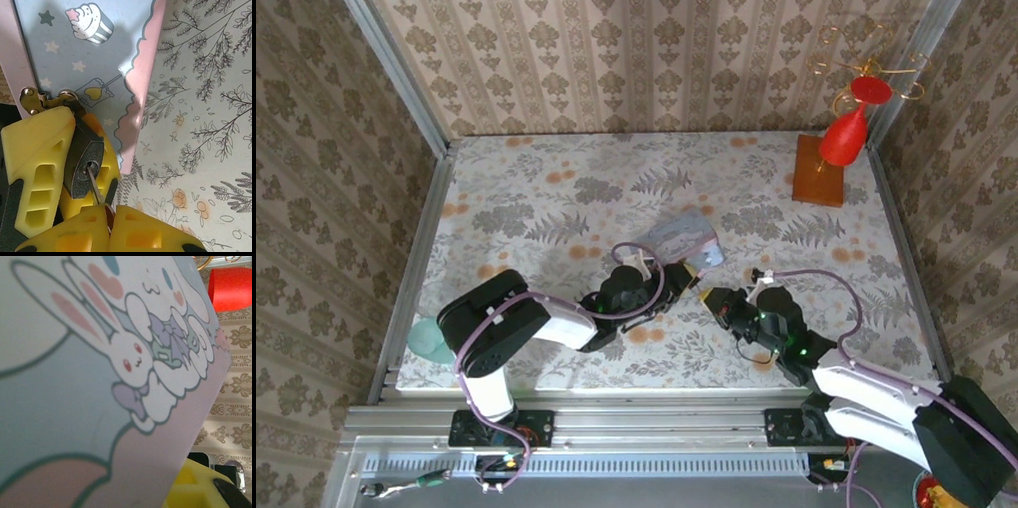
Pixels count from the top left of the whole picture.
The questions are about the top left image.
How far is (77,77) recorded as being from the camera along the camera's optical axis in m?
0.11

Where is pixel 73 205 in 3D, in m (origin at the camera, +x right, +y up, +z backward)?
(-0.026, -0.039, -0.112)

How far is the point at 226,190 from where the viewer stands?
0.17 meters

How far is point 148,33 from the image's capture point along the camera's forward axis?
3.81 inches

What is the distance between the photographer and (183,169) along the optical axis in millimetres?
205

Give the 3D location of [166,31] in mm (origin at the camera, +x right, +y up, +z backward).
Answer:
(38, 87, -220)

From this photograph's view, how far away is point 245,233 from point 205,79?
110 mm

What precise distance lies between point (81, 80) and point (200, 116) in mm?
110

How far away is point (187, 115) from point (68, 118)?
12.2 cm

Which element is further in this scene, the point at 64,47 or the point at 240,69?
the point at 240,69

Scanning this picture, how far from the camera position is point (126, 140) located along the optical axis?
14.2 centimetres

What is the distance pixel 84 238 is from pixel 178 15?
197mm

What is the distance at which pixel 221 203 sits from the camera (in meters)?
0.17

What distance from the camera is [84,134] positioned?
0.332 feet

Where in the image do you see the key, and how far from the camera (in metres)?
(96,189), 0.101 metres

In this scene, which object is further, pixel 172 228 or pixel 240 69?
pixel 240 69

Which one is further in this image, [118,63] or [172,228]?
[118,63]

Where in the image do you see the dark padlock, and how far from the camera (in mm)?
(82, 161), 100 mm

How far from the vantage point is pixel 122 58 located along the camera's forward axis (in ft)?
0.35

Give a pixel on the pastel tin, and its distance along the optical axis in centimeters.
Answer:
(81, 59), 10.5 centimeters
